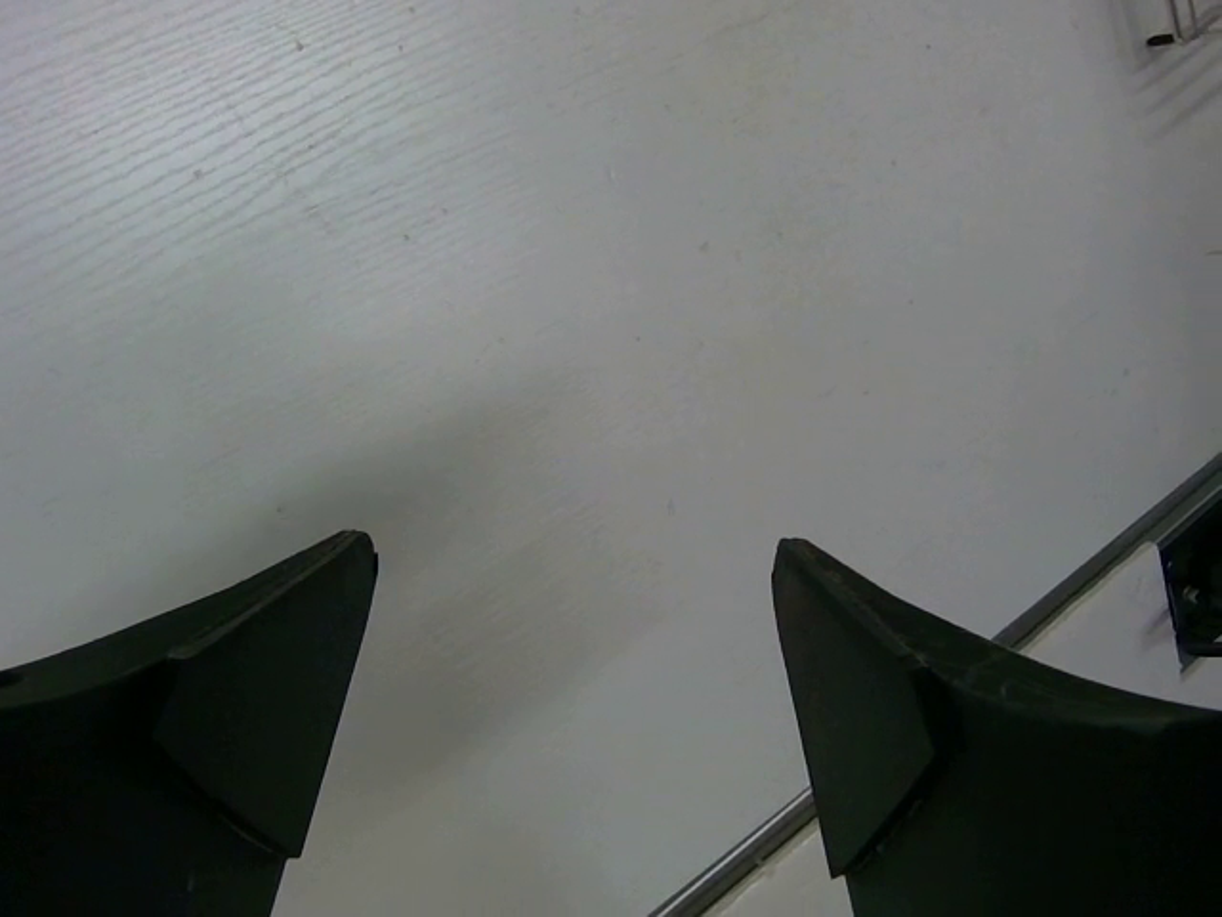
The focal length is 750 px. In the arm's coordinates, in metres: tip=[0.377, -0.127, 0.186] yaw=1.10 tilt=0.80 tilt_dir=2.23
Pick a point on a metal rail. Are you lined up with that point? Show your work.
Metal rail: pixel (779, 830)
Spot straight below the gripper: (415, 438)
Error right in the picture ≈ 0.198 m
Error up in the picture ≈ -0.241 m
Picture right, in the arm's axes = (cos(yaw), sin(yaw)) = (cos(1.10), sin(1.10)) = (0.454, 0.891)
Picture up, in the arm's axes = (-sin(yaw), cos(yaw)) = (-0.891, 0.454)
Move = error right · picture right + error up · picture up = 0.198 · (0.454, 0.891) + (-0.241) · (-0.891, 0.454) = (0.305, 0.067) m
Goal = tip + move = (0.377, -0.127) + (0.305, 0.067) = (0.682, -0.060) m
Length of the move = √(0.305² + 0.067²) = 0.312 m
Lined up (within 0.02 m)? 0.312 ≥ 0.02, so no
